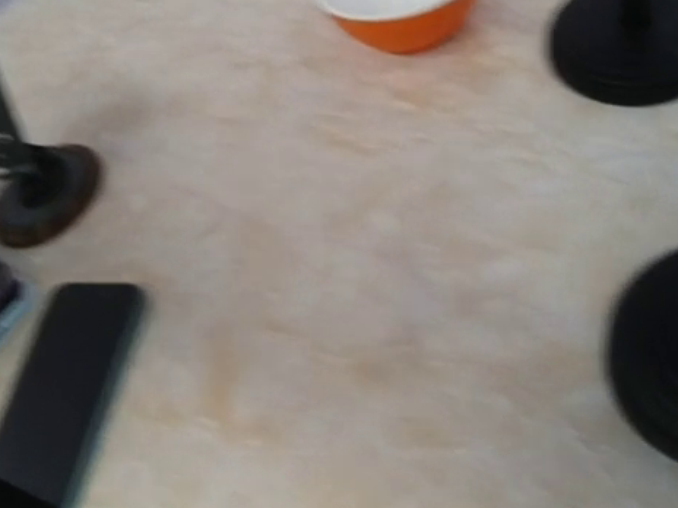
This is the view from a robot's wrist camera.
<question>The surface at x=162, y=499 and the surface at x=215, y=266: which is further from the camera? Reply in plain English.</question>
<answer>Between the surface at x=162, y=499 and the surface at x=215, y=266, the object deeper in the scene is the surface at x=215, y=266.</answer>
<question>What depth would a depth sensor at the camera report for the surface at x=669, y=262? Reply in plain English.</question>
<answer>The surface at x=669, y=262 appears at a camera distance of 34.1 cm.</answer>
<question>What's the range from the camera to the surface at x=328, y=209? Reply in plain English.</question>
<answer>From the lens, the surface at x=328, y=209 is about 43.5 cm away.</answer>
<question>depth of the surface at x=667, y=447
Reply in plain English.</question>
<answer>From where the picture was taken, the surface at x=667, y=447 is about 29.9 cm away.</answer>
